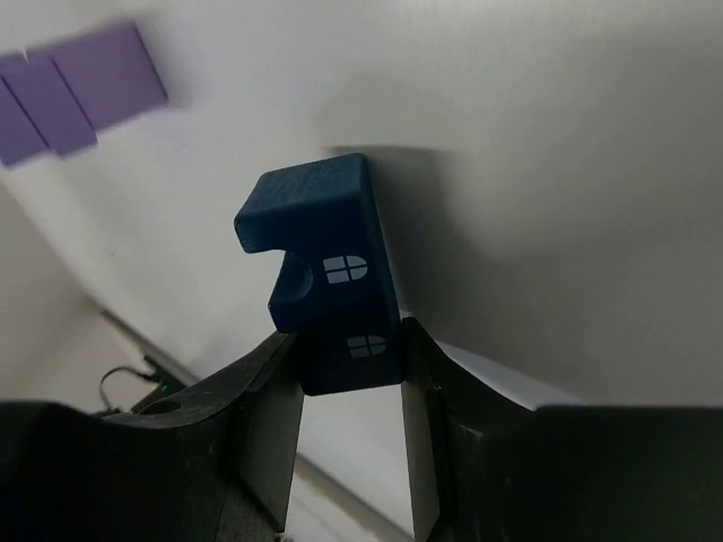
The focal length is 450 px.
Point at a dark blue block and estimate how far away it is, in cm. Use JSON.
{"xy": [312, 211], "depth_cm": 10.2}
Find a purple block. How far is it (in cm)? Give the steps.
Location: (38, 87)
Endpoints: (31, 119), (72, 94)
Apparent span = √((72 - 31)² + (119 - 94)²) = 48 px
Actual span ≈ 1.5 cm
Distance from the camera = focal length × actual span / apparent span = 450 × 1.5 / 48 = 14.1 cm
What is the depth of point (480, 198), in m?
0.100
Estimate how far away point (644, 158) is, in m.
0.073
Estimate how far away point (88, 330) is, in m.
0.804
